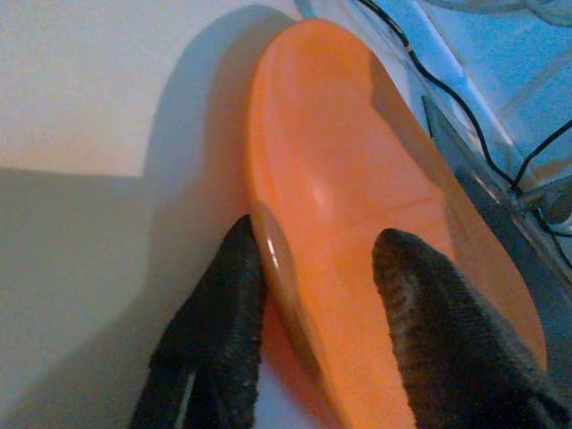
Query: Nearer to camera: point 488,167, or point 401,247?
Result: Point 401,247
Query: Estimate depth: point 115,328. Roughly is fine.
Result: 76 millimetres
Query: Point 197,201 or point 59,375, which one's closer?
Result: Point 59,375
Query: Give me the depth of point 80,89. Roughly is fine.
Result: 93 millimetres
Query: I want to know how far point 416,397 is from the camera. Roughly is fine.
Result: 75 millimetres
